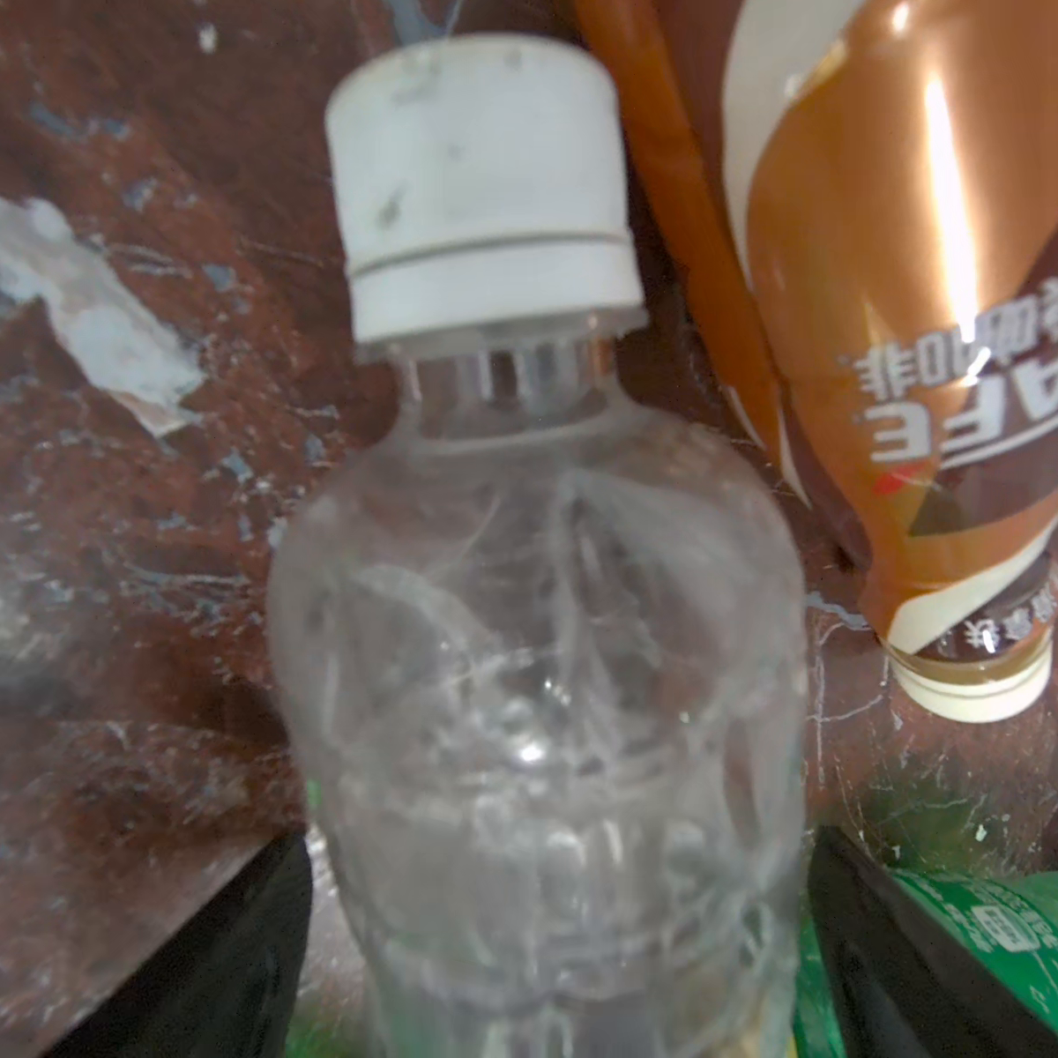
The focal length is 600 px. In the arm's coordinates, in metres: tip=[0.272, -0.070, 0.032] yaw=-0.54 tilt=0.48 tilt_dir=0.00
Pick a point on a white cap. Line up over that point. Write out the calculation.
White cap: pixel (975, 703)
Spot straight below the gripper: (498, 776)
Gap right in the picture ≈ 0.101 m
Gap up in the picture ≈ 0.006 m
Picture right, in the arm's axes = (cos(yaw), sin(yaw)) = (cos(-0.54), sin(-0.54)) = (0.858, -0.514)
Picture up, in the arm's axes = (-sin(yaw), cos(yaw)) = (0.514, 0.858)
Move = gap right × picture right + gap up × picture up = 0.101 × (0.858, -0.514) + 0.006 × (0.514, 0.858) = (0.090, -0.047) m
Target = tip + move = (0.272, -0.070) + (0.090, -0.047) = (0.362, -0.117) m
Length of the move = √(0.090² + (-0.047)²) = 0.102 m
Already lined up (within 0.02 m)? 0.102 ≥ 0.02, so no
